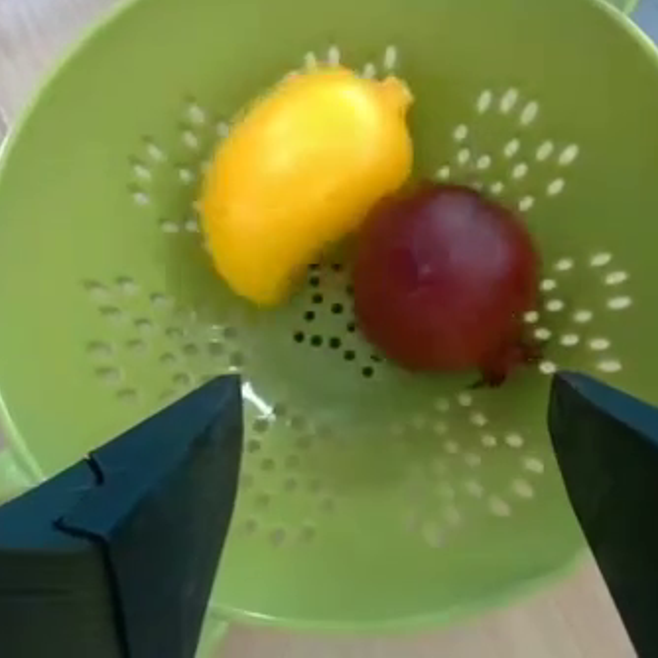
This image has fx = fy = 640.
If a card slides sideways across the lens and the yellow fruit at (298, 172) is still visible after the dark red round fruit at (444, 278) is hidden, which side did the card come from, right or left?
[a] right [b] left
[a]
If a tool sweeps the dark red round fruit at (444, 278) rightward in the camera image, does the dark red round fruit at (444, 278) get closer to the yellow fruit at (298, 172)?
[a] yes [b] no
[b]
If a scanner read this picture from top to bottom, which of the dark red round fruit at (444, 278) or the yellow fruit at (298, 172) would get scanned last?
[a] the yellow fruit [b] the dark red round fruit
[b]
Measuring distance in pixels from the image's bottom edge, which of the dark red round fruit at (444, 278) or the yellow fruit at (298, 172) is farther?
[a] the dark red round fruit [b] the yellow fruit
[b]
